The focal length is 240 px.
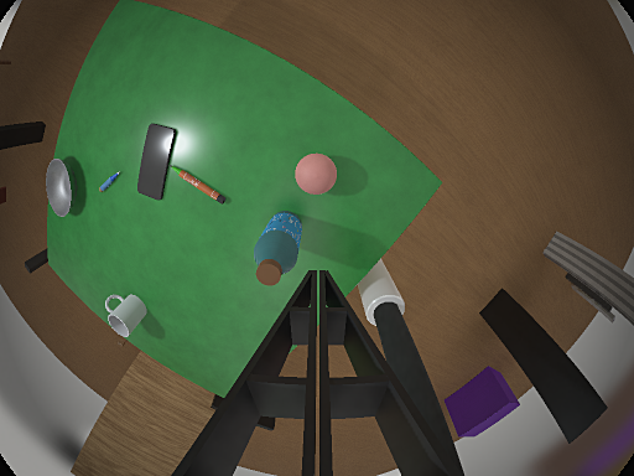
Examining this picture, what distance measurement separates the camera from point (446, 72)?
0.819 metres

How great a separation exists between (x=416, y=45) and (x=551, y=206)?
1.338 m

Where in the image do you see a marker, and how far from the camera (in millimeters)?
[199, 185], 395 millimeters

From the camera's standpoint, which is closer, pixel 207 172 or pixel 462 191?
pixel 207 172

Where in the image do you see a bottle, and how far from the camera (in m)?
[277,247], 0.300 m

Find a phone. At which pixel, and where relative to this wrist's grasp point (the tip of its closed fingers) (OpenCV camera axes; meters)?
(155, 160), offset (-0.319, -0.173, 0.274)

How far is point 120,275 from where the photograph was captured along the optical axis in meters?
0.485

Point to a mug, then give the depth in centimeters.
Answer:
(126, 314), 44.7 centimeters

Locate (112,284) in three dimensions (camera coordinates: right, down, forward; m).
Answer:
(-0.588, 0.133, 0.497)

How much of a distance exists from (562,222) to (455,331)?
3.872 ft

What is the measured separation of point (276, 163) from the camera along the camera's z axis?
1.302 ft

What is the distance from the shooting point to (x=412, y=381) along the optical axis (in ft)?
0.900

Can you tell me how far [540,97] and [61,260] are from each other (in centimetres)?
242.9

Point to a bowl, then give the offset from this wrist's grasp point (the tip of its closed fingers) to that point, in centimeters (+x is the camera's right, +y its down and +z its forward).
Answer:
(61, 186), offset (-71.9, -16.4, 27.5)

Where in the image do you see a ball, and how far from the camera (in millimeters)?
[316,174], 340 millimeters

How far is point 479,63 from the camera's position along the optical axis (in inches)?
30.68

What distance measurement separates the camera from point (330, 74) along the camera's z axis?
85.1 centimetres

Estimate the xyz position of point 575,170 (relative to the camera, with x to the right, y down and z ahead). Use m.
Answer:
(1.867, -0.488, 0.937)

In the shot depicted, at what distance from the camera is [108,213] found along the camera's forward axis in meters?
0.423

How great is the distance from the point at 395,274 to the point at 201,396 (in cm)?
166.2

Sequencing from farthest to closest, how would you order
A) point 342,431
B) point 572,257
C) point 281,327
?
point 342,431 → point 572,257 → point 281,327

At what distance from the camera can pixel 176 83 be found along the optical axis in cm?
33.2

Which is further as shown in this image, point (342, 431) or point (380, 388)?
point (342, 431)
